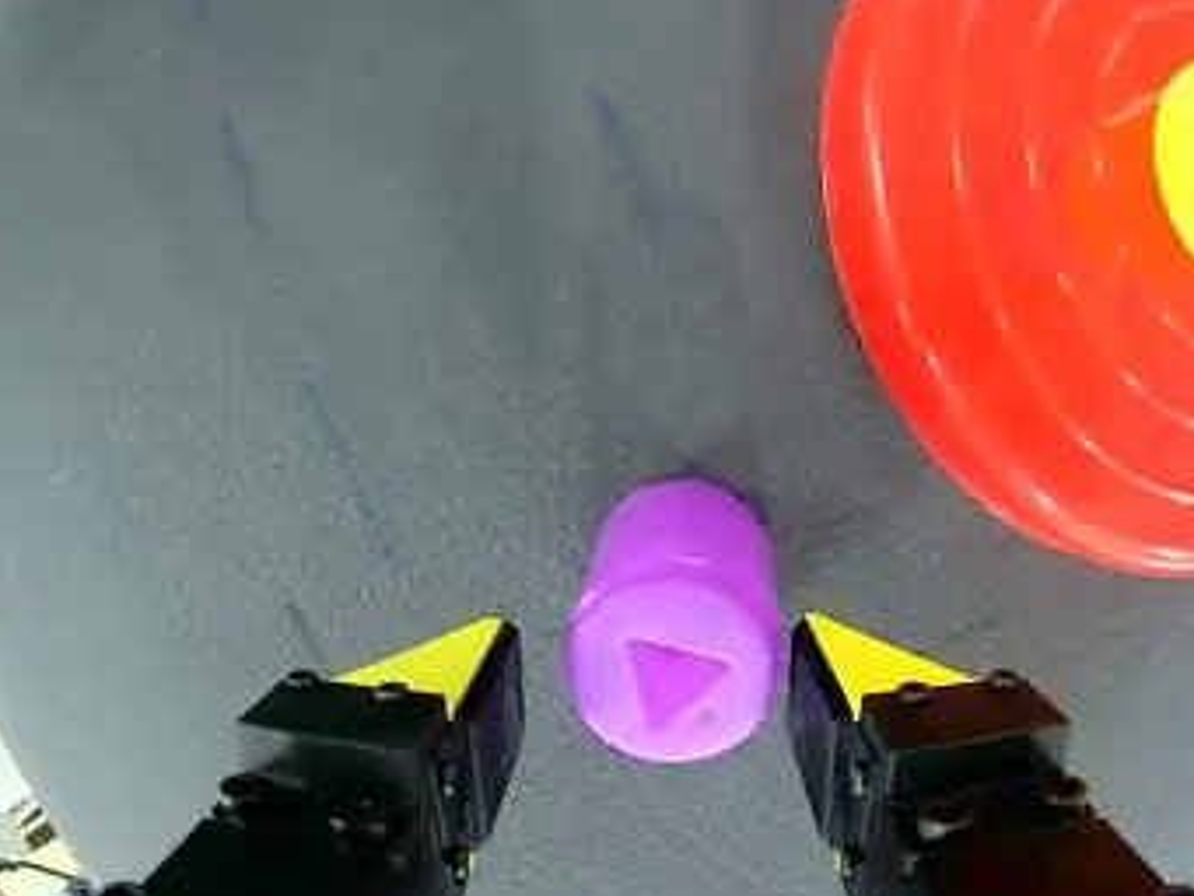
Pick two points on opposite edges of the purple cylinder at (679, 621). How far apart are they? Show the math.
True size ≈ 3.1 cm
Edges: (568, 621), (782, 621)
Size in pixels = 782 - 568 = 214 px
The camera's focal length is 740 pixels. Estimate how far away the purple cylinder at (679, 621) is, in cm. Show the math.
Distance = focal length · true size / size in pixels = 740 · 3.1 / 214 = 10.7 cm
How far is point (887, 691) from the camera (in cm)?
8.4
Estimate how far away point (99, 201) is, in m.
0.154
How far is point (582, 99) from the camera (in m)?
0.146
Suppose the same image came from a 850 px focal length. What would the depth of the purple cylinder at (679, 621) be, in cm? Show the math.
Distance = focal length · true size / size in pixels = 850 · 3.1 / 214 = 12.3 cm
